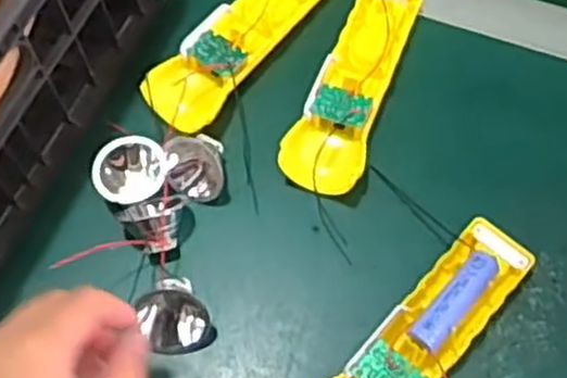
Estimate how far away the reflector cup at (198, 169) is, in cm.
49.2
